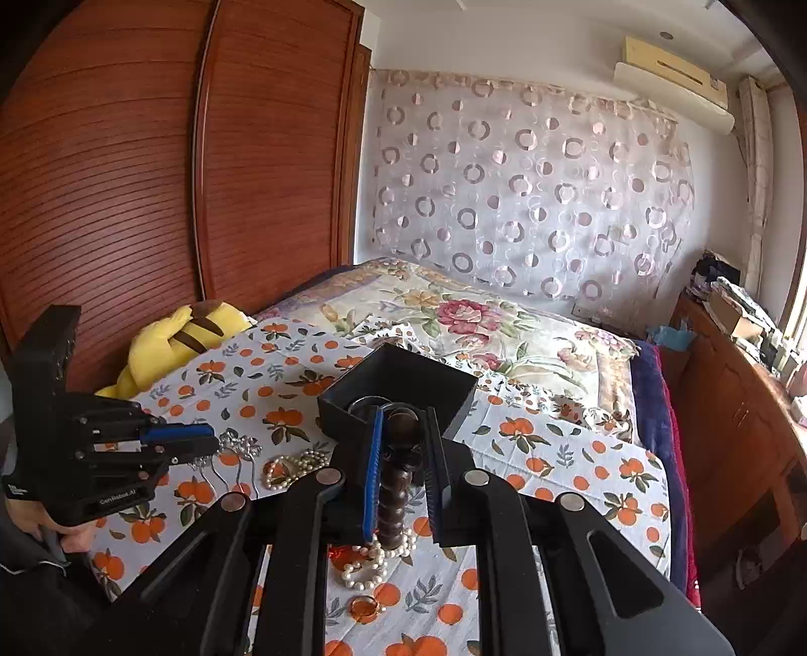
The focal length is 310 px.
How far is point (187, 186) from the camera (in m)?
0.69
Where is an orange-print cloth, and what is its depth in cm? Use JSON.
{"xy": [258, 386], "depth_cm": 38.2}
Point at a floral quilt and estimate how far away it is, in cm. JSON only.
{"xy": [570, 363], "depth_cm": 98.9}
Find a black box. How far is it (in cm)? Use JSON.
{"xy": [396, 374], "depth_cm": 39.5}
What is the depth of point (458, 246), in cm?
213.0
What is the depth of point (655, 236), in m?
1.41
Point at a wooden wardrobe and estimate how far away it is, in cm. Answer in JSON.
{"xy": [177, 153], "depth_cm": 60.5}
